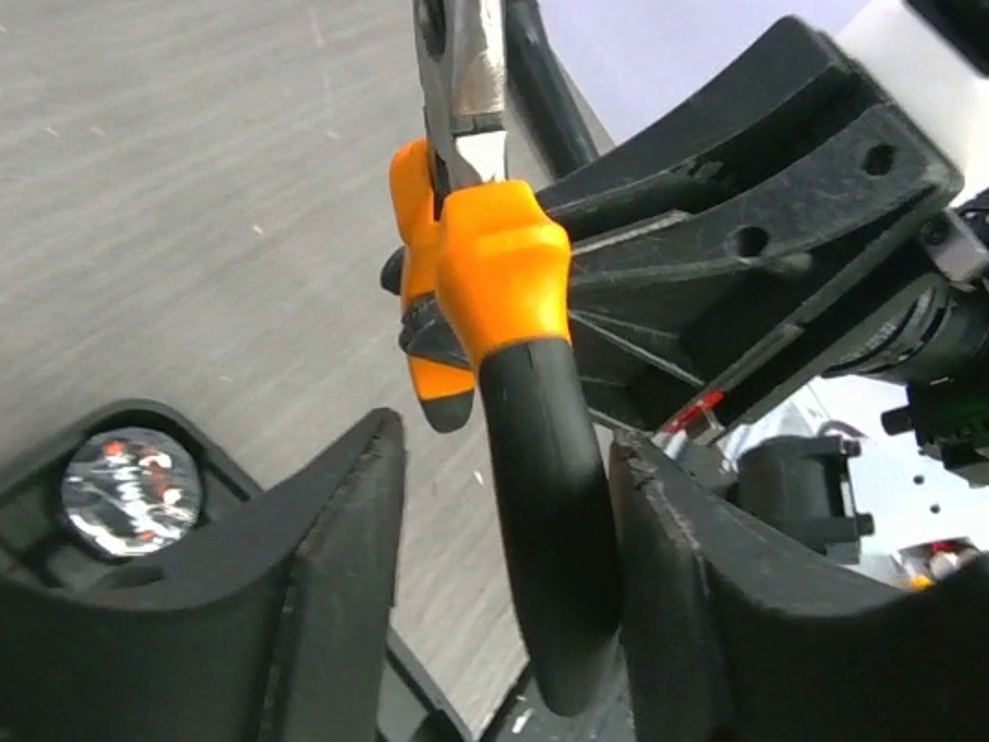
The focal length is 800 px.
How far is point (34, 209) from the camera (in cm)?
36.7
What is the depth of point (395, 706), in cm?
37.3
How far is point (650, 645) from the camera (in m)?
0.09
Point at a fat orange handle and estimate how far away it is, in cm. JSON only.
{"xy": [500, 266], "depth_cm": 12.7}
